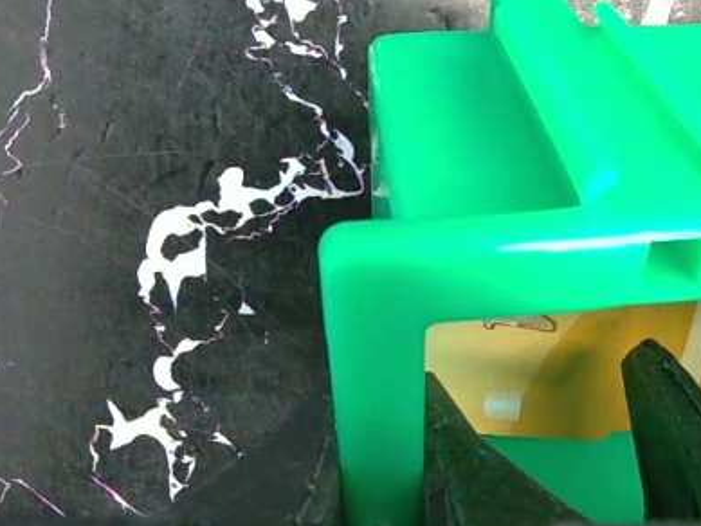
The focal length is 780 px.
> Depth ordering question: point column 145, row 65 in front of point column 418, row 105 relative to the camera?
no
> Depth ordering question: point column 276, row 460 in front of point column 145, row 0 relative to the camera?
yes
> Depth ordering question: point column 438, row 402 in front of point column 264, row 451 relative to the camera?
no
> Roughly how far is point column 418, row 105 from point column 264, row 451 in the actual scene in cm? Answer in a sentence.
Going straight from point column 418, row 105 to point column 264, row 451 covers 6 centimeters.
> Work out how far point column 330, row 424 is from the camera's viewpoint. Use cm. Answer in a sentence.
Point column 330, row 424 is at a depth of 11 centimeters.
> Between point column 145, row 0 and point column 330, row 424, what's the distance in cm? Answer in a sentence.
A string stretched from point column 145, row 0 to point column 330, row 424 would measure 12 centimeters.
